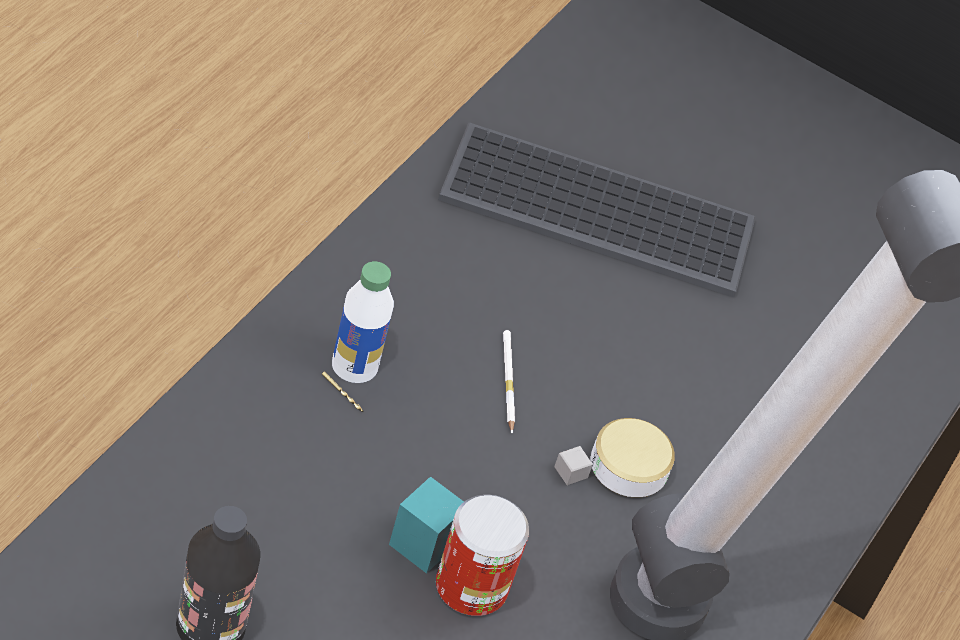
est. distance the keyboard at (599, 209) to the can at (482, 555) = 2 ft
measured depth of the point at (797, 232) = 9 ft
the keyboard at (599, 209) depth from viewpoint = 9 ft
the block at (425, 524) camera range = 7 ft
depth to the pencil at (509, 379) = 8 ft
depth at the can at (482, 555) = 7 ft
